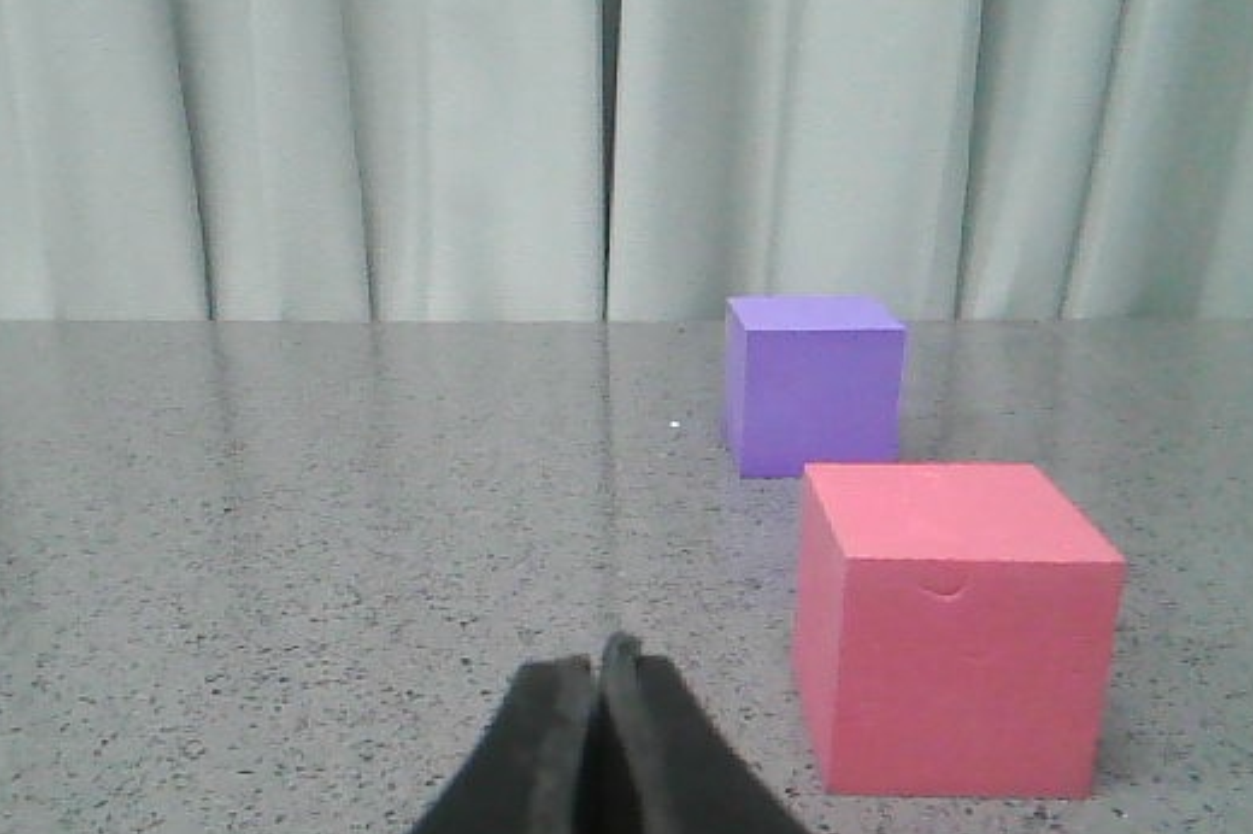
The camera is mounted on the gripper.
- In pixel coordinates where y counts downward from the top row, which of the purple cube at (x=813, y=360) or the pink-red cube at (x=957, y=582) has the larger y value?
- the pink-red cube
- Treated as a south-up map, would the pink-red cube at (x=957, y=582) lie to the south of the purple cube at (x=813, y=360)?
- no
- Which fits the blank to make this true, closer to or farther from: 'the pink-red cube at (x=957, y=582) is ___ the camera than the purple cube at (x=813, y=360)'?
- closer to
